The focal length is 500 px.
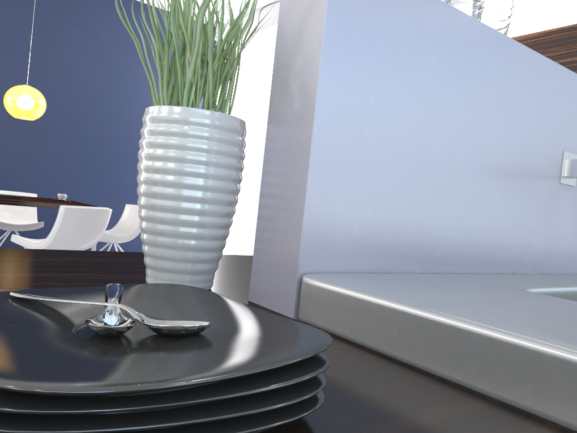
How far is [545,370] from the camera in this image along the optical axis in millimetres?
363

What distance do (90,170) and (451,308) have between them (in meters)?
6.74

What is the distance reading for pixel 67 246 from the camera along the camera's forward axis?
3941 mm

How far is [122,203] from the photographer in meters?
6.86

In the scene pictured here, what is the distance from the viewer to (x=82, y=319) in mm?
356

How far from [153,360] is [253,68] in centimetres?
725

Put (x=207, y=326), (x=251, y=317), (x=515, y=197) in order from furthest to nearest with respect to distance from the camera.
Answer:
(x=515, y=197) > (x=251, y=317) > (x=207, y=326)

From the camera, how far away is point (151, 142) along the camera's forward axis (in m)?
0.66

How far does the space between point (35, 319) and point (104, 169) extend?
267 inches

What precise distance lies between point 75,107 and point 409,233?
21.4 feet

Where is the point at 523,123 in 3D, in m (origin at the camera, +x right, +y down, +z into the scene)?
(0.41, -0.16, 0.87)

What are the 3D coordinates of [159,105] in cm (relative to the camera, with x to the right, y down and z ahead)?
(-17, -15, 66)

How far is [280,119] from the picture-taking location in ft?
2.13

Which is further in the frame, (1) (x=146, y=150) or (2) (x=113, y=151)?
(2) (x=113, y=151)

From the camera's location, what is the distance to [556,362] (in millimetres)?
356

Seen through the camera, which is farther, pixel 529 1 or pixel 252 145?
pixel 252 145

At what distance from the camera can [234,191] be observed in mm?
698

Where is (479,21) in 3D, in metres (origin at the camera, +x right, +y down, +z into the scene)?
(0.29, -0.30, 0.77)

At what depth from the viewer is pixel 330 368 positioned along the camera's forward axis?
0.43 meters

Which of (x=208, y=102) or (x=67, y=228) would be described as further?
(x=67, y=228)

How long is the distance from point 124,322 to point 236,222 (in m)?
6.91

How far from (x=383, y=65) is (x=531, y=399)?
1.44 ft

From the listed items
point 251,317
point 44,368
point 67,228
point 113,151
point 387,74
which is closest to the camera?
point 44,368
